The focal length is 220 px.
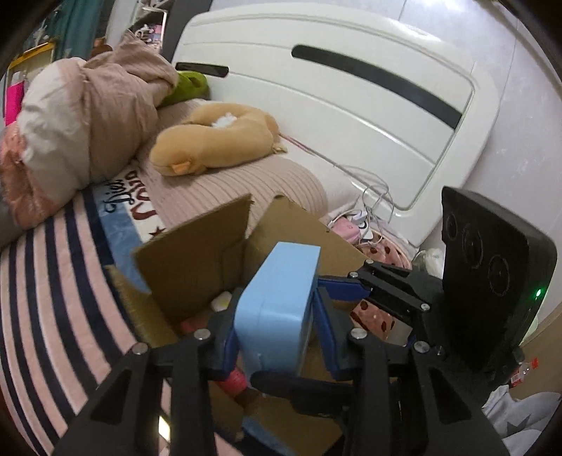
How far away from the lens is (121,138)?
1.188ft

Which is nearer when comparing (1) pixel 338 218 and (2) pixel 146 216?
(2) pixel 146 216

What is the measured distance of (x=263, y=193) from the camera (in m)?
0.369

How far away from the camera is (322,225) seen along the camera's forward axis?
0.227 meters

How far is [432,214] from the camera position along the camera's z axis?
452mm

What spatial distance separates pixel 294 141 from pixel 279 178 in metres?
0.282

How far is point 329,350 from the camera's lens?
76 mm

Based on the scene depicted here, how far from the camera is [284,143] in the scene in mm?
566

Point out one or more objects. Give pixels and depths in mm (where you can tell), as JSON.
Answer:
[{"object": "open cardboard box", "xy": [197, 260], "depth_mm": 214}, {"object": "striped bed cover", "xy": [45, 281]}]

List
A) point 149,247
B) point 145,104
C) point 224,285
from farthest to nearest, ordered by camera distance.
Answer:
point 145,104
point 224,285
point 149,247

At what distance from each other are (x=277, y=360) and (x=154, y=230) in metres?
0.378

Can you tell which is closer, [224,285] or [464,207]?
[464,207]

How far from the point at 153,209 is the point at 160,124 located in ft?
0.930

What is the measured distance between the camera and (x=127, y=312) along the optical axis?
9.90 inches

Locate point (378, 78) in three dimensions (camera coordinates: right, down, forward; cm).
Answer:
(25.6, -41.6, 40.4)

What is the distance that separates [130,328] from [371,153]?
63.5 cm

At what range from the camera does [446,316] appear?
0.102m

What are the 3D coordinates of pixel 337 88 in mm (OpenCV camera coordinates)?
(159, -414, 479)
